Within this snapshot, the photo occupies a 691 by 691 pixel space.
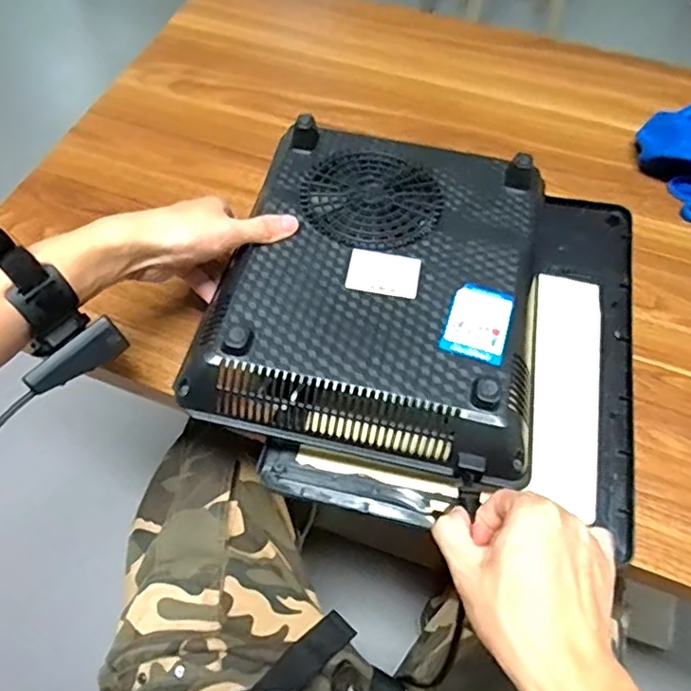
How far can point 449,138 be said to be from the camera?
0.69 m

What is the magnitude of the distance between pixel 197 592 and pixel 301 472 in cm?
20.6

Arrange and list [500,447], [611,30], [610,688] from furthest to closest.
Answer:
[611,30]
[500,447]
[610,688]

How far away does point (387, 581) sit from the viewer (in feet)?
3.44

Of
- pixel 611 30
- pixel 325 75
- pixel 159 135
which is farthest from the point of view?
pixel 611 30

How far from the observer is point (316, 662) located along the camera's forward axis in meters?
0.56

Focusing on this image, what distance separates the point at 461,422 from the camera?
428mm

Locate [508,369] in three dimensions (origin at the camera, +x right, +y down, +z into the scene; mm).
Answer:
(118, 18, 447)

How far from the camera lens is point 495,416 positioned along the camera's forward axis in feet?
1.39

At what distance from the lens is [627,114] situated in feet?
2.27

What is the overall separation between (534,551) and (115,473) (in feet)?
1.62

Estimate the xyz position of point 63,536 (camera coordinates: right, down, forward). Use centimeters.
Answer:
(-29.8, 20.2, 65.3)

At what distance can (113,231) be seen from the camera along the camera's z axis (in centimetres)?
42.0

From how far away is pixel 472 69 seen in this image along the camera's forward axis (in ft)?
2.39

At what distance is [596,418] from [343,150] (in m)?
0.33

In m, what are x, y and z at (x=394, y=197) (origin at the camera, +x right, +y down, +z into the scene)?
(0.043, -0.129, 0.541)

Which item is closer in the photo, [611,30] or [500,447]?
[500,447]

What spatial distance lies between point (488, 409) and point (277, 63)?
0.54 metres

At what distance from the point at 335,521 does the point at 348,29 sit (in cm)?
79.3

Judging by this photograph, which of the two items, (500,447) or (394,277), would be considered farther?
(394,277)

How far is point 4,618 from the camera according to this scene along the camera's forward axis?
61.4 cm

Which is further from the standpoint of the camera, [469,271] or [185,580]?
[185,580]

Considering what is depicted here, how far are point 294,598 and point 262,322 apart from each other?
0.30m
